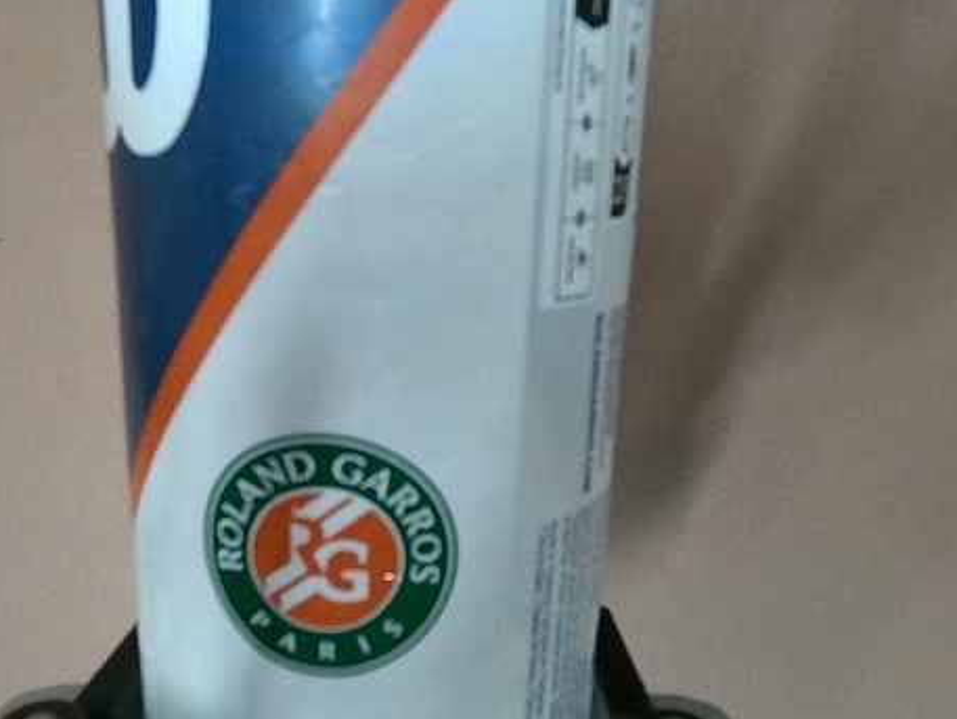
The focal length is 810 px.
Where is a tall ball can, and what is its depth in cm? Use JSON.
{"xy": [375, 55], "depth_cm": 7.6}
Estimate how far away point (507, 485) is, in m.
0.091
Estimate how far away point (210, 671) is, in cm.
10.0
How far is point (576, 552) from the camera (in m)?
0.101
